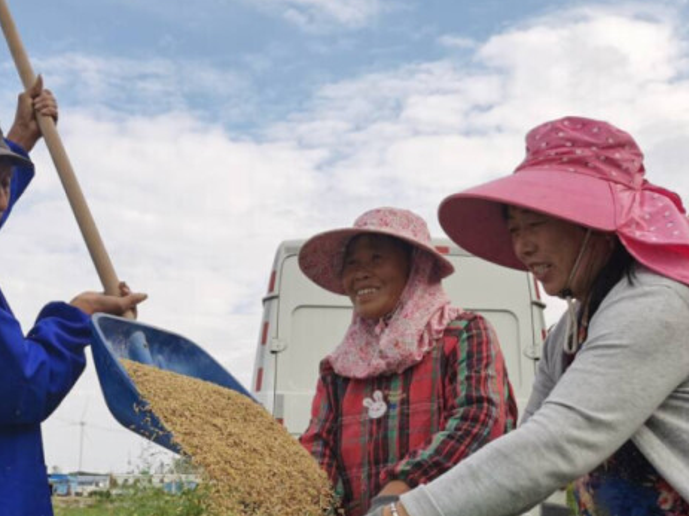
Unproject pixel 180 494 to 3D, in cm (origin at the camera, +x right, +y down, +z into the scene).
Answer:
(-34, 50, 207)

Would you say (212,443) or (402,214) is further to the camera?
(402,214)

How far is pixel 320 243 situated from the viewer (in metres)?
2.46

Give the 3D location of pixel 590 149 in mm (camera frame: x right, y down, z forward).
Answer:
(425, -188, 1811)

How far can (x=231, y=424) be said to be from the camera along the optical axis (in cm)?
214

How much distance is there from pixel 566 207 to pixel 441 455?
60cm

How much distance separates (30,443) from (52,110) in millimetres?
1106

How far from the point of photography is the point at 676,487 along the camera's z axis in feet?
5.18

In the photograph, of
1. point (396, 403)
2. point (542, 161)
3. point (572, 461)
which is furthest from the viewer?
point (396, 403)

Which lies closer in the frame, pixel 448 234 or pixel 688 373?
pixel 688 373

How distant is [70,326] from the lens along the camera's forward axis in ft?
6.15

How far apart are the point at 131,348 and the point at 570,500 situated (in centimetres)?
420

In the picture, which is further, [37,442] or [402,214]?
[402,214]

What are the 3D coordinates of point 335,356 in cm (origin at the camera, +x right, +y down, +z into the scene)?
(-2, 24, 242)

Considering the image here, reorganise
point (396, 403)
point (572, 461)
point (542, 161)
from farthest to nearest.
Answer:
point (396, 403), point (542, 161), point (572, 461)

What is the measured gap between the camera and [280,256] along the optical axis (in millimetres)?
5916

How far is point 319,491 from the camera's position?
2113mm

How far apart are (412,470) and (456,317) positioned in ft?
1.52

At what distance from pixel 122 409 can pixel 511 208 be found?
3.06 feet

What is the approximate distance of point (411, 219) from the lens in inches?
93.4

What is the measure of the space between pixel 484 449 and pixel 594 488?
262 mm

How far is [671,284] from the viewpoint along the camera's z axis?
160cm

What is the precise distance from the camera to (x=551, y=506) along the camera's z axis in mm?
5360
